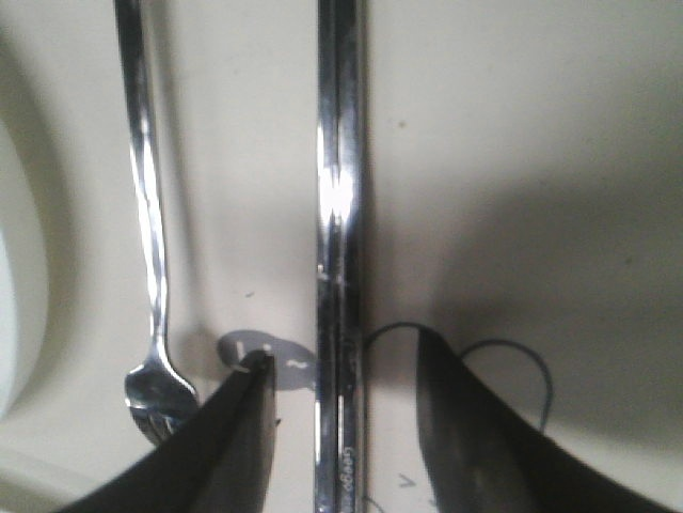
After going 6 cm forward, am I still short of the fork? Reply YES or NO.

NO.

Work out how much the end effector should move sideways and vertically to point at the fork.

Left by 5.2 cm / down by 2.0 cm.

